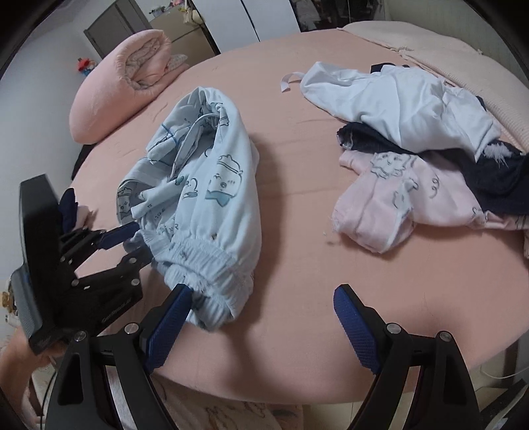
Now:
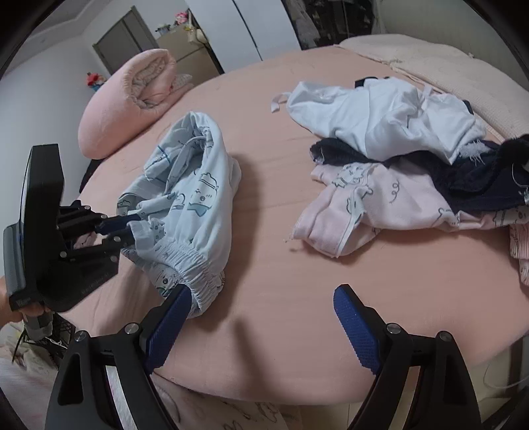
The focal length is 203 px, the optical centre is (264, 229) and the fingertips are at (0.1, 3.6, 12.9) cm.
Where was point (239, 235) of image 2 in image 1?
[264, 226]
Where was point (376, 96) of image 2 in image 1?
[404, 85]
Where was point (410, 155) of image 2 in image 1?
[445, 151]
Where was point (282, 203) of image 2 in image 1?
[309, 190]
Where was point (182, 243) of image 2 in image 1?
[202, 240]
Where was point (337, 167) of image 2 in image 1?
[367, 154]
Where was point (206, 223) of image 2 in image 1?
[233, 215]
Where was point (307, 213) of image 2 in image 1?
[353, 205]
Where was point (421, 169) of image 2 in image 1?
[454, 166]
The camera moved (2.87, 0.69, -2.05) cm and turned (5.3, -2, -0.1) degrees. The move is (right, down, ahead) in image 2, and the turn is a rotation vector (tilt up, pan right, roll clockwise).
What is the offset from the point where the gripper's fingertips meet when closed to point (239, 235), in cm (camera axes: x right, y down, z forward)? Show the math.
Match in image 1: (264, 226)
Lens distortion: small
Corrected for the turn = (264, 226) rotated by (-5.3, 2, 0.1) degrees = (271, 245)
Shift in x = 271 − 239 = 32 px
Pixels from centre = 271 − 264 = 7 px
Depth = (focal length × move right − pixels from centre × move ahead) / shift = (203 × 2.87 − 7 × (-2.05)) / 32 = (582.61 − (-14.35)) / 32 = 596.96 / 32 = 18.7 cm
Right of the camera = (x − centre x) × depth / focal length = (239 − 264) × 18.7 / 203 = -2.3 cm
Down from the camera = (y − centre y) × depth / focal length = (235 − 229) × 18.7 / 203 = 0.6 cm
Offset = (right, down, depth) − fingertips = (-2.3, 0.6, 18.7) − (0.1, 3.6, 12.9) = (-2.4, -3.0, 5.8) cm
Would the fingertips close on that exact spot? no
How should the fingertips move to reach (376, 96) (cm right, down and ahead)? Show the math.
Match in image 1: (404, 85)
Lens distortion: too large to triangulate
Estimated depth ≈ 15.4 cm
Right of the camera ≈ 11.7 cm
Down from the camera ≈ -13.9 cm
Offset = (right, down, depth) − fingertips = (11.7, -13.9, 15.4) − (0.1, 3.6, 12.9) = (11.6, -17.5, 2.5) cm
Would the fingertips close on that exact spot? no
